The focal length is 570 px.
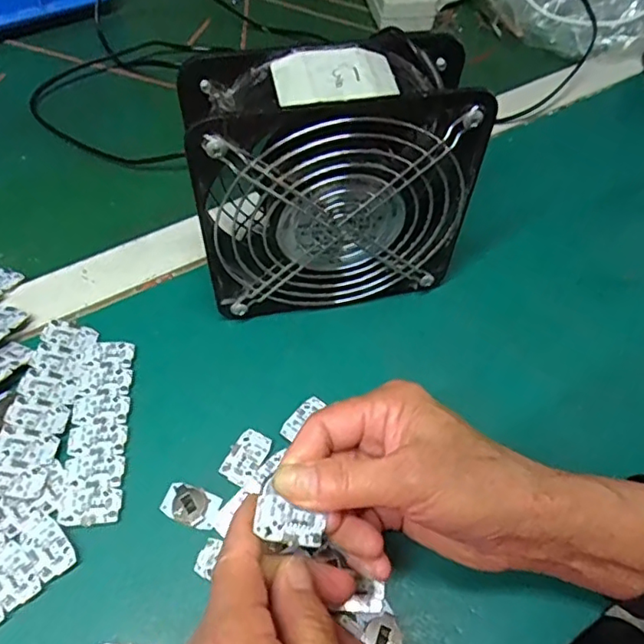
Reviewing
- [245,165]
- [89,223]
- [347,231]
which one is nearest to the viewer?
[245,165]

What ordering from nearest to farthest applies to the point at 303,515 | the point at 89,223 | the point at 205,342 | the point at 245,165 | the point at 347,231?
the point at 303,515, the point at 245,165, the point at 347,231, the point at 205,342, the point at 89,223

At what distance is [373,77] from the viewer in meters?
0.265

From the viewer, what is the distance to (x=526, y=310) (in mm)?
377

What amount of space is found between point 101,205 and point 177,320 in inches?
5.09

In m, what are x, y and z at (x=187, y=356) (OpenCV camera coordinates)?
(-0.082, 0.021, 0.348)

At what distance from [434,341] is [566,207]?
0.166m

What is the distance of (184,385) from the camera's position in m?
0.335

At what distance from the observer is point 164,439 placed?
1.028 feet

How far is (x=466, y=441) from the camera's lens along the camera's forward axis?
233 mm

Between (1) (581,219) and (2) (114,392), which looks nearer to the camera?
(2) (114,392)

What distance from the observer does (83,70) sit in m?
0.529

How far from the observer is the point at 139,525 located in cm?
28.7

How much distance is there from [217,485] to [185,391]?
0.204 ft

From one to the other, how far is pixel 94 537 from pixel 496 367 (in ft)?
0.818

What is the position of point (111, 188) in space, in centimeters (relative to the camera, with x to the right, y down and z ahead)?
(-16.1, -10.2, 43.7)

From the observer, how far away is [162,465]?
0.304 m

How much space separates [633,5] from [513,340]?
37.0 cm

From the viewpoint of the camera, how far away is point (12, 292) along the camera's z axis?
0.365 m

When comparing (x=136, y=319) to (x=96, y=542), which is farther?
(x=136, y=319)

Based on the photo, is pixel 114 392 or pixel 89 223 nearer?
pixel 114 392

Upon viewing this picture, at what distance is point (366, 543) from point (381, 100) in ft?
0.631

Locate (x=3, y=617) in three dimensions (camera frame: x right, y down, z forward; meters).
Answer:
(-0.145, 0.135, 0.260)
